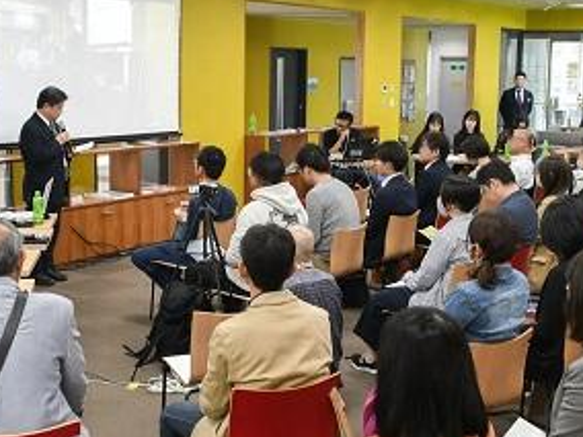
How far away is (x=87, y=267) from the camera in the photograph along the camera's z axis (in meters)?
8.28

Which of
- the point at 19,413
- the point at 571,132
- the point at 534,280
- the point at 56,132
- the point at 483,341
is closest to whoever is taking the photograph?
the point at 19,413

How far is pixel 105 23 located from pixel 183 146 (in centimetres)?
149

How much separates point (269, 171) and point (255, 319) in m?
2.67

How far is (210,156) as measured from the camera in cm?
585

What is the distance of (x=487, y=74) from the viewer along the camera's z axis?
1646cm

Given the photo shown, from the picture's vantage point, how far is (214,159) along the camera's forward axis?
5.86 m

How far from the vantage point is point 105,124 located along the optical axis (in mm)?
9144

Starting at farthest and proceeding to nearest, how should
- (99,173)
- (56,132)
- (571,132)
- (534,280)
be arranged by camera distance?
(571,132) > (99,173) > (56,132) > (534,280)

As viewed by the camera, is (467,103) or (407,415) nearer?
(407,415)

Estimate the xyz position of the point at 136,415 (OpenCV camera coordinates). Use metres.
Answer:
(-0.79, 1.00, 4.78)

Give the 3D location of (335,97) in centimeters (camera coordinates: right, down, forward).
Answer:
(80, -219, 1717)

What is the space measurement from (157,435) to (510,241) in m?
1.94

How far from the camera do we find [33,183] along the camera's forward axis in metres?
7.67

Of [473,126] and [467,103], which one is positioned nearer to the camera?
[473,126]

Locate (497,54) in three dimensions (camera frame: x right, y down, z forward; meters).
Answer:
(3.64, -2.89, 16.72)

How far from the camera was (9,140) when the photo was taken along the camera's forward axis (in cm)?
806

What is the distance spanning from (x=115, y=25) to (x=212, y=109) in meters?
1.66

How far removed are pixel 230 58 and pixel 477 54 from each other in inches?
267

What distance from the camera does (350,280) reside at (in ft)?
22.4

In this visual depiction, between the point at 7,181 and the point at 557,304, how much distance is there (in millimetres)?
5726

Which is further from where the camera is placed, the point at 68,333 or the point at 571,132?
the point at 571,132

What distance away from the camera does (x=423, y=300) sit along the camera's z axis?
470cm
